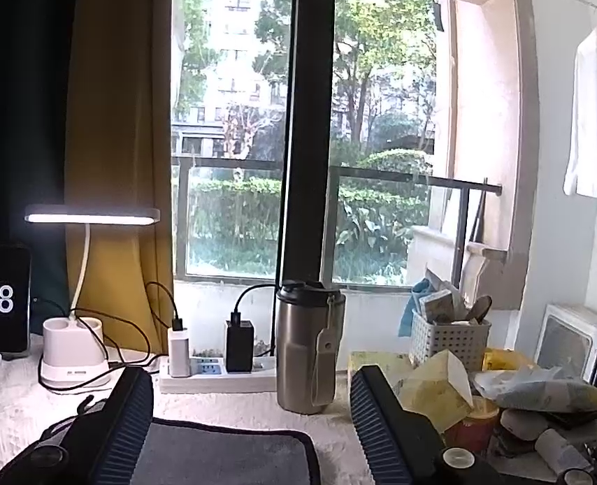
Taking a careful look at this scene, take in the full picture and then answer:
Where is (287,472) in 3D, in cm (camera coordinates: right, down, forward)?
(-0.6, 22.7, 38.4)

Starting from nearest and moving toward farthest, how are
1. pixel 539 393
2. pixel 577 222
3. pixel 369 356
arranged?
pixel 539 393
pixel 369 356
pixel 577 222

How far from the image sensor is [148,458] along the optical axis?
0.38 m

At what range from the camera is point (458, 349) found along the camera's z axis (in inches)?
22.23

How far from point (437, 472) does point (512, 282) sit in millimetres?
2458

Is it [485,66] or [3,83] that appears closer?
[3,83]

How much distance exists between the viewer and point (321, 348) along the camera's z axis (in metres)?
0.51

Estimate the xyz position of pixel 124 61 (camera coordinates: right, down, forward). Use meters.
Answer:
(-0.235, -0.255, 0.524)

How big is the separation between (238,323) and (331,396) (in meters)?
0.17

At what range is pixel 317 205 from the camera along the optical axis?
0.73m

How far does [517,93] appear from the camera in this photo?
2.06m

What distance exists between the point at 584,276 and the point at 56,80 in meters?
2.75

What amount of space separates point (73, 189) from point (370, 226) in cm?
202.4

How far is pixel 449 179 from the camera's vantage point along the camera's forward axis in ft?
7.67

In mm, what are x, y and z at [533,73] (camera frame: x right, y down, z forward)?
(1342, -946, 2034)

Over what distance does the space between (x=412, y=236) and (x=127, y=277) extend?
2.11 meters

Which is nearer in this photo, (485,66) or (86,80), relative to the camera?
(86,80)

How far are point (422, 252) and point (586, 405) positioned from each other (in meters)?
2.14

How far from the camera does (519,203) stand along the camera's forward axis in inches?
84.81

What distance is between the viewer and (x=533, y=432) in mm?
430

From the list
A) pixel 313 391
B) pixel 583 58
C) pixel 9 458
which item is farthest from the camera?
pixel 583 58

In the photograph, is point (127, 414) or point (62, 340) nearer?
point (127, 414)

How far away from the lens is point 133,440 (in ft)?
0.30
